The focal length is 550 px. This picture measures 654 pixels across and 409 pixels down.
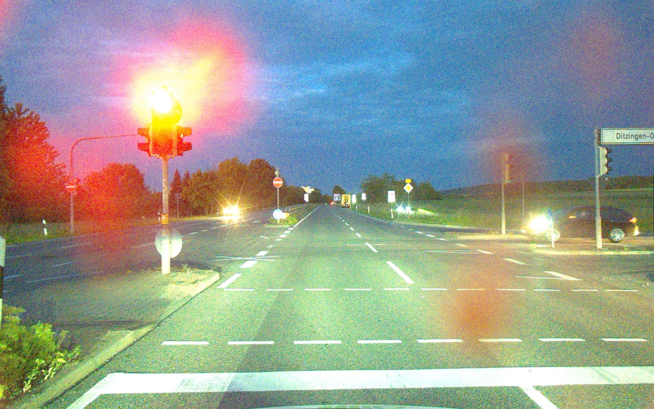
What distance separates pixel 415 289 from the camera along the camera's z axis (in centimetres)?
997

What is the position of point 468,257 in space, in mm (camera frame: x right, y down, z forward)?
(3971, 1562, 16014)

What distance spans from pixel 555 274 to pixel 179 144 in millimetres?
8508

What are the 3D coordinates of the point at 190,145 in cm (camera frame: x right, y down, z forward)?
(-275, -103, 1064)

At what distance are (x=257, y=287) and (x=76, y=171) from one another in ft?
94.9

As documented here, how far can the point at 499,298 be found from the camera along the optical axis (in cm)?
900

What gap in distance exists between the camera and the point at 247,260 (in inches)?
591

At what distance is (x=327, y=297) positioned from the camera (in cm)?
910

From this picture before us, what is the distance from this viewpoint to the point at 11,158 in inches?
1294

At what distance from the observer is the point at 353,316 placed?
7.50m

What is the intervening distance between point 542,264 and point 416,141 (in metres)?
32.0

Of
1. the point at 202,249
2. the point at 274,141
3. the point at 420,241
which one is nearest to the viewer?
the point at 202,249

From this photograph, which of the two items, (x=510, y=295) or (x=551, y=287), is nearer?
(x=510, y=295)

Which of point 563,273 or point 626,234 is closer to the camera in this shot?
point 563,273

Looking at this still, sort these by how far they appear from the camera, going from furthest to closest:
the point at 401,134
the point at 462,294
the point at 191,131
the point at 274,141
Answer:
1. the point at 401,134
2. the point at 274,141
3. the point at 191,131
4. the point at 462,294

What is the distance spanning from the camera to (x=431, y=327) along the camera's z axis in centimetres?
693

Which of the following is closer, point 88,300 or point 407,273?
point 88,300

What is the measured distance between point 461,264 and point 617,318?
21.2 feet

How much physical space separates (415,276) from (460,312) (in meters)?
3.87

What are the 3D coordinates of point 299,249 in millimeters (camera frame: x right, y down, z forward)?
(-1114, 1538, 18475)

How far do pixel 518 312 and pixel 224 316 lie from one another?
4119 millimetres

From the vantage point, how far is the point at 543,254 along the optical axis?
17.2m

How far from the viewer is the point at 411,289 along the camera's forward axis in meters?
9.92
